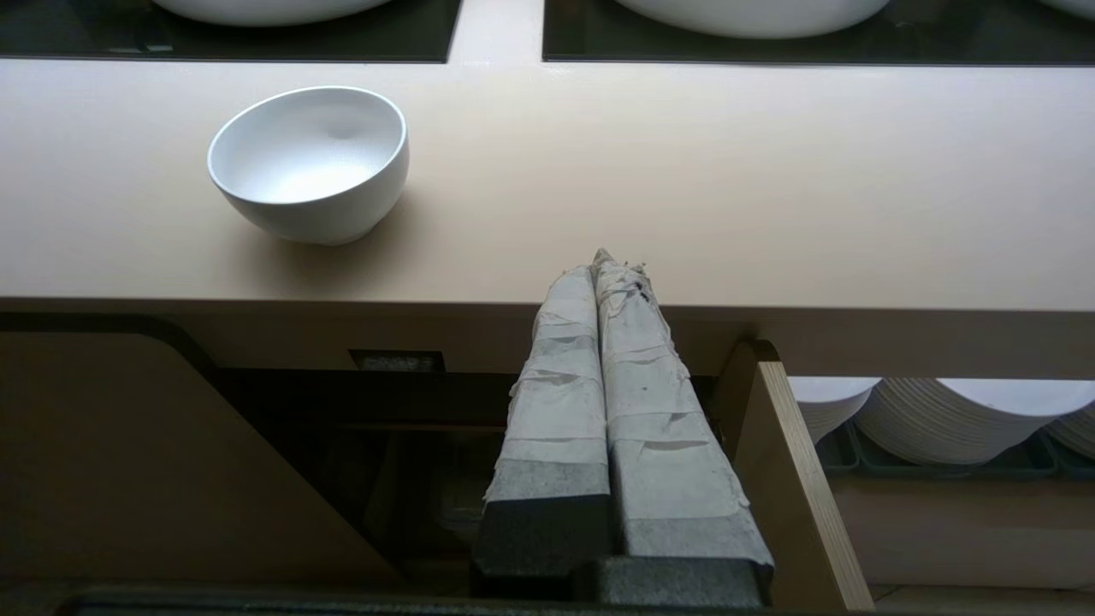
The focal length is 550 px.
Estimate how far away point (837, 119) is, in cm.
44.0
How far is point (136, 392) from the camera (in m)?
0.423
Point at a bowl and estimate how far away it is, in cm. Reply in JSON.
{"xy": [310, 155], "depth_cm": 37.2}
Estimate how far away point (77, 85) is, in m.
0.476
